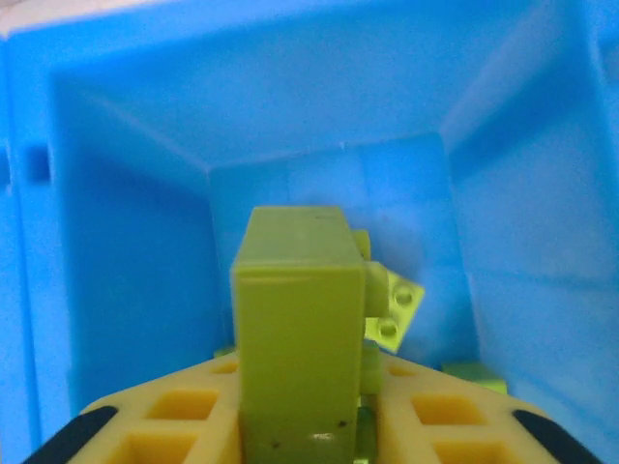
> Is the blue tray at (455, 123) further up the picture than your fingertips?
yes
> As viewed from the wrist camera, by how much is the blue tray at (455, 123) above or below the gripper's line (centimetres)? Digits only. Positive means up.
4.0
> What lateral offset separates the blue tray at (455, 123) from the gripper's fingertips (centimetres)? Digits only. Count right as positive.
6.4
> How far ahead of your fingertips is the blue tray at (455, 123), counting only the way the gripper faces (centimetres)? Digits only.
10.6
